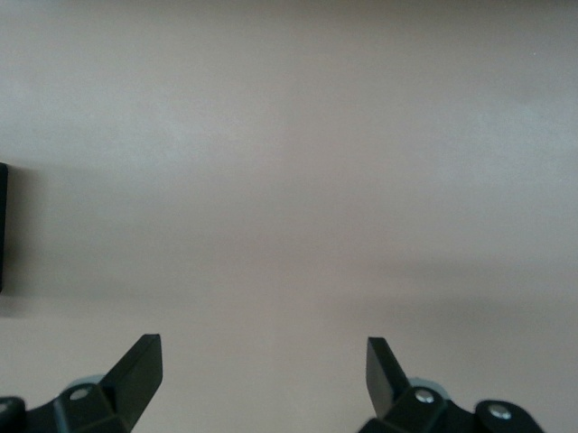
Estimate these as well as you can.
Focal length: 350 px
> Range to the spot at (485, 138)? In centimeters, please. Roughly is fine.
53 centimeters
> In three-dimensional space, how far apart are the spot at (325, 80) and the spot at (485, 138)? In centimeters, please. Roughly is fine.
26 centimeters
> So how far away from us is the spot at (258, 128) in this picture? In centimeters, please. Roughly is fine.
54 centimeters
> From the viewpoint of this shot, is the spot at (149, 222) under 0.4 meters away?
no
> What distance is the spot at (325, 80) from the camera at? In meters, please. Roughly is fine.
0.53 meters
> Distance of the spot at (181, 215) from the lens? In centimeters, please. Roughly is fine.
56 centimeters
